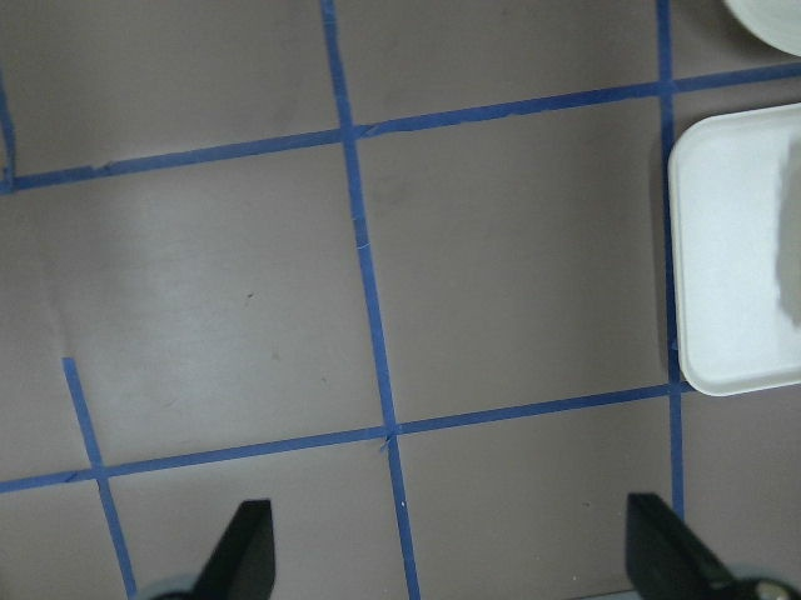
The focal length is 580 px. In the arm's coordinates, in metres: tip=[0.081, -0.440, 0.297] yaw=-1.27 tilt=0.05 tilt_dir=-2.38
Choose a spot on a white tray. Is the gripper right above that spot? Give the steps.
White tray: pixel (735, 163)
Going straight down, the gripper lands at: (409, 312)
Gap right in the picture ≈ 0.249 m
Gap up in the picture ≈ 0.111 m
Picture right, in the arm's axes = (cos(yaw), sin(yaw)) = (cos(-1.27), sin(-1.27)) = (0.296, -0.955)
Picture up, in the arm's axes = (-sin(yaw), cos(yaw)) = (0.955, 0.296)
Move = gap right × picture right + gap up × picture up = 0.249 × (0.296, -0.955) + 0.111 × (0.955, 0.296) = (0.180, -0.205) m
Target = tip + move = (0.081, -0.440) + (0.180, -0.205) = (0.261, -0.645) m
Length of the move = √(0.180² + (-0.205)²) = 0.273 m
Lined up (within 0.02 m)? 0.273 ≥ 0.02, so no
